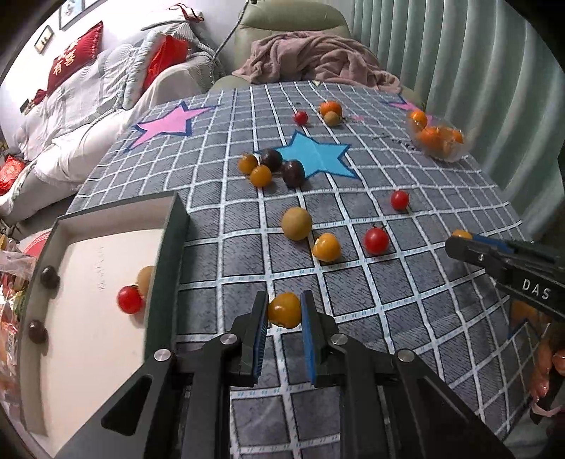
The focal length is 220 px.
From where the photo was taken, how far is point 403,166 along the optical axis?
0.843 ft

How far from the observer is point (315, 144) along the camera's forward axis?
278 millimetres

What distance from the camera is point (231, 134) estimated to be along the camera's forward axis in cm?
30.2

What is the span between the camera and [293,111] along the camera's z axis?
355 mm

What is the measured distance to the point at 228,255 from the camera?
0.576ft

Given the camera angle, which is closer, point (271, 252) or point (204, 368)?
point (204, 368)

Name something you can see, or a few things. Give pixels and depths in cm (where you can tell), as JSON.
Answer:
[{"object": "red tomato", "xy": [130, 299], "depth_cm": 13.0}, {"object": "tan fruit", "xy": [146, 280]}, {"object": "yellow cherry tomato", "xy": [284, 310], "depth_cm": 11.1}, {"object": "dark green box", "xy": [170, 240], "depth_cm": 15.5}]

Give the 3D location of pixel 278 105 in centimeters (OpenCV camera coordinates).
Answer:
(-1.4, -27.6, 37.9)

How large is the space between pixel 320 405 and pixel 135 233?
0.738 feet

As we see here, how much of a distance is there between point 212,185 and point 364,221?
166 mm

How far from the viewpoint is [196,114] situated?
37.4cm

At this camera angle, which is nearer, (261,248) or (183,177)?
(261,248)

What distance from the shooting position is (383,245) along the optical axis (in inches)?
6.54

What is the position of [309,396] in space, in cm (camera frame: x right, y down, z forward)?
(1.6, 10.0, 11.4)

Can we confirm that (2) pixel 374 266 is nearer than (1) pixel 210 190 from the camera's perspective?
Yes

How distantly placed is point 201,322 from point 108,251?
0.453ft

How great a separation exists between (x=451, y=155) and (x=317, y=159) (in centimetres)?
23.4

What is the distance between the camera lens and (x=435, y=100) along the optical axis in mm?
636
